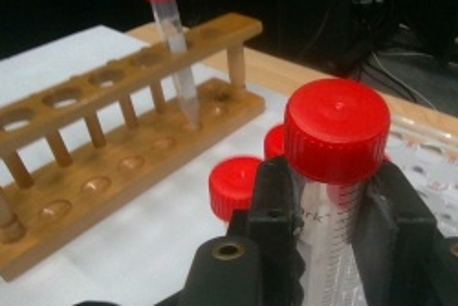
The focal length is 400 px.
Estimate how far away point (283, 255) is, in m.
0.072
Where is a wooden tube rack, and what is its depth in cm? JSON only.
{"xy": [24, 217], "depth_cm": 25.5}
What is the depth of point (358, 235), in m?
0.086
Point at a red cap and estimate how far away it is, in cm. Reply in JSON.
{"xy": [338, 118], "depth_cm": 6.8}
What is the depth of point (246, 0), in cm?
155.0
